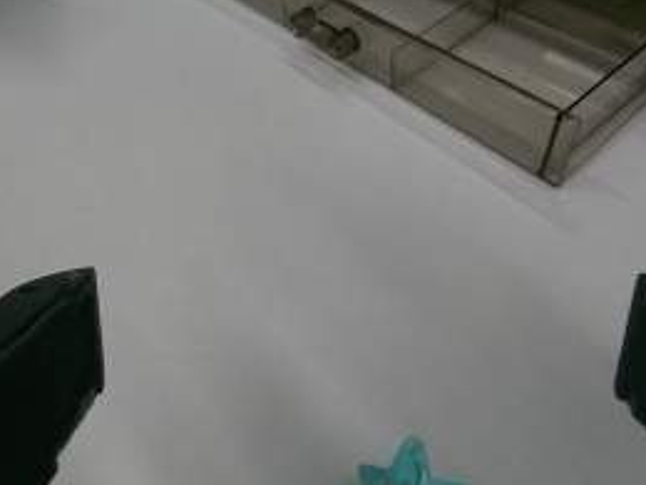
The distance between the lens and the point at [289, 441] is 145 mm.
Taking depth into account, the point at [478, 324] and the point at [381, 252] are 38 mm apart.
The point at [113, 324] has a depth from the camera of 172 mm.
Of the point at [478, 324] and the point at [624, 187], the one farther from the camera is the point at [624, 187].
